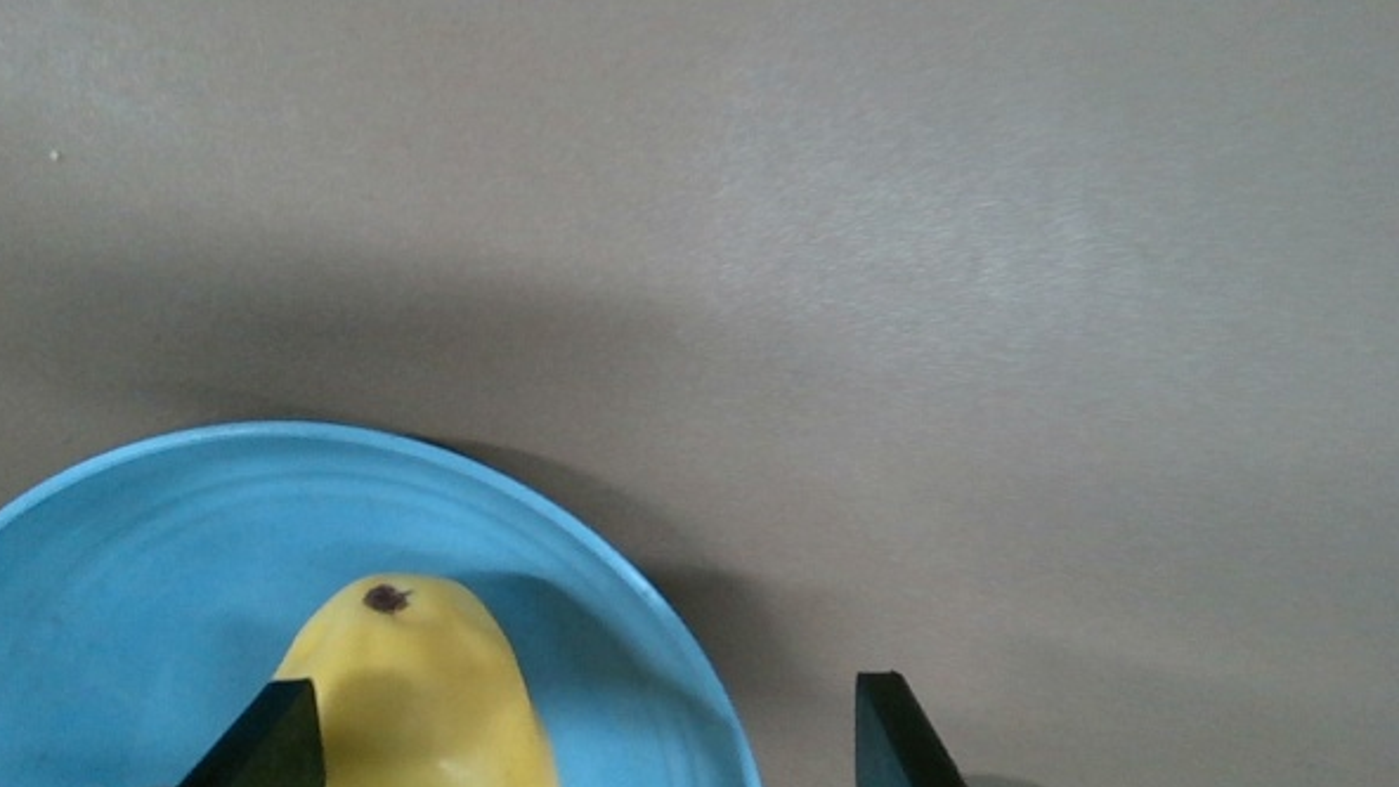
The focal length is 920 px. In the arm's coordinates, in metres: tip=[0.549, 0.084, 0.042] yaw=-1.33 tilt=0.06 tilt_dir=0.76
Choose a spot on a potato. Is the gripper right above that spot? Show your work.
Potato: pixel (431, 769)
Going straight down, the gripper lands at: (605, 663)
Offset right in the picture ~ -0.025 m
Offset up in the picture ~ 0.000 m
Picture right, in the arm's axes = (cos(yaw), sin(yaw)) = (cos(-1.33), sin(-1.33)) = (0.238, -0.971)
Picture up, in the arm's axes = (-sin(yaw), cos(yaw)) = (0.971, 0.238)
Move = offset right * picture right + offset up * picture up = -0.025 * (0.238, -0.971) + 0.000 * (0.971, 0.238) = (-0.006, 0.024) m
Target = tip + move = (0.549, 0.084) + (-0.006, 0.024) = (0.543, 0.108) m
Distance to move = sqrt((-0.006)**2 + 0.024**2) = 0.025 m
Lined up (within 0.02 m)? 0.025 >= 0.02, so no
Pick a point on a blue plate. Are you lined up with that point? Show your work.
Blue plate: pixel (105, 558)
Going straight down, the gripper lands at: (605, 663)
Offset right in the picture ~ -0.106 m
Offset up in the picture ~ 0.024 m
Picture right, in the arm's axes = (cos(yaw), sin(yaw)) = (cos(-1.33), sin(-1.33)) = (0.238, -0.971)
Picture up, in the arm's axes = (-sin(yaw), cos(yaw)) = (0.971, 0.238)
Move = offset right * picture right + offset up * picture up = -0.106 * (0.238, -0.971) + 0.024 * (0.971, 0.238) = (-0.002, 0.109) m
Target = tip + move = (0.549, 0.084) + (-0.002, 0.109) = (0.547, 0.193) m
Distance to move = sqrt((-0.002)**2 + 0.109**2) = 0.109 m
Lined up (within 0.02 m)? 0.109 >= 0.02, so no
